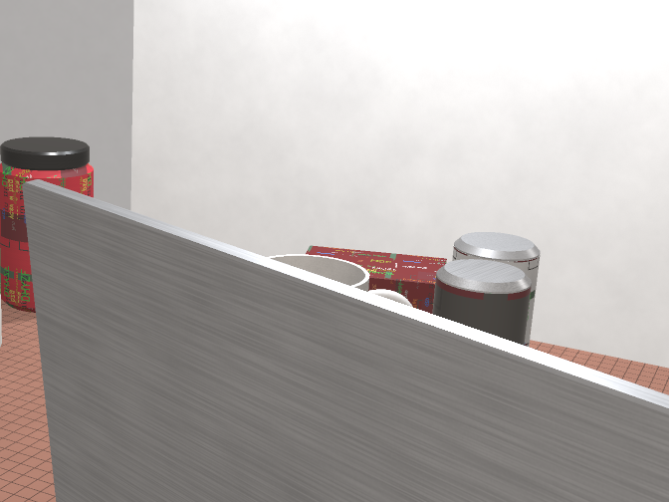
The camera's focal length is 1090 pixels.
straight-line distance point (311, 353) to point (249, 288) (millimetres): 31
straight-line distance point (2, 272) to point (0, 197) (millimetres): 63
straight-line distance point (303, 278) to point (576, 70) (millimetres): 912
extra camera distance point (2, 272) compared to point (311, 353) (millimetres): 556
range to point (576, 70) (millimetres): 1179
